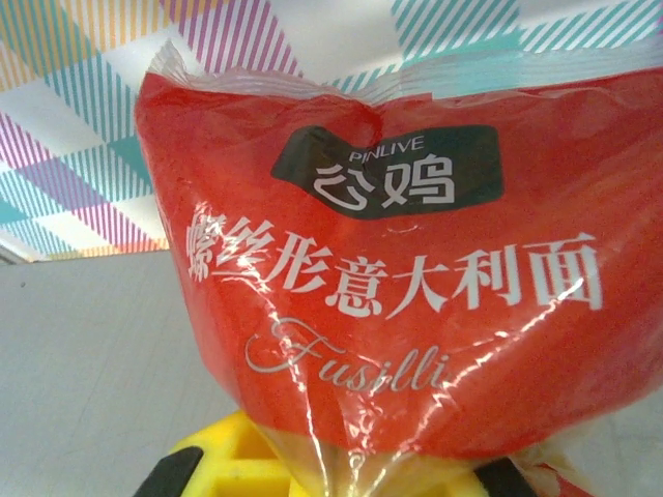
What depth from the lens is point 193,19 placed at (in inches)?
13.01

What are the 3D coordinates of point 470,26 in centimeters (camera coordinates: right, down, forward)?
(10.8, -16.8, 30.3)

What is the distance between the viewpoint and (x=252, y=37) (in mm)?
336

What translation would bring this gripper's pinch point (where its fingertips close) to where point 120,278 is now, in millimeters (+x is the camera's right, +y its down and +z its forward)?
(-151, -15, 202)

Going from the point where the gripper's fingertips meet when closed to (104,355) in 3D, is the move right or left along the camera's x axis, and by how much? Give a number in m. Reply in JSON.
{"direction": "left", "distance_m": 0.142}

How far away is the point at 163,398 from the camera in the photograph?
8.65 inches

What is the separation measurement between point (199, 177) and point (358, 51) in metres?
0.289

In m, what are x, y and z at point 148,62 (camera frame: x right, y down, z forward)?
(-0.164, -0.172, 0.371)

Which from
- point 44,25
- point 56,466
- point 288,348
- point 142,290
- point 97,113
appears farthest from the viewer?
point 97,113

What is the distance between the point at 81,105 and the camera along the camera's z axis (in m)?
0.426

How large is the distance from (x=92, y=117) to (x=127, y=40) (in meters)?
0.121

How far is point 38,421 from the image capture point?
0.244 meters

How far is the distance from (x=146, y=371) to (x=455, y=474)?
8.70 inches

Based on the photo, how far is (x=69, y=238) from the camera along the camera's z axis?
67.0cm

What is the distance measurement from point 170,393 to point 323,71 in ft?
0.920

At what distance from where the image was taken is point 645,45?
0.296 meters

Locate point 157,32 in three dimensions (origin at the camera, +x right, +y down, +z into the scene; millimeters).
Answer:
(-144, -186, 345)

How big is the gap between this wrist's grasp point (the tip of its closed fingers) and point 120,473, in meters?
0.171

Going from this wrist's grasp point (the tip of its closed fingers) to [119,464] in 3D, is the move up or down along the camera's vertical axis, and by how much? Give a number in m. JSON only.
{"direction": "down", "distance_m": 0.075}

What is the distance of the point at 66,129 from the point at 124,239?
225 millimetres

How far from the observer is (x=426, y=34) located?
313mm

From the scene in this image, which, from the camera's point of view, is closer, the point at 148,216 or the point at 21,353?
the point at 21,353

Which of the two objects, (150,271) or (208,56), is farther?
(208,56)

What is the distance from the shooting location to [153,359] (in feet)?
0.781

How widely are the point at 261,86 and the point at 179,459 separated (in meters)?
0.354

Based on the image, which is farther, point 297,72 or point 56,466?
point 297,72

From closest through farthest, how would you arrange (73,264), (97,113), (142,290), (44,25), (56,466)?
(56,466), (142,290), (73,264), (44,25), (97,113)
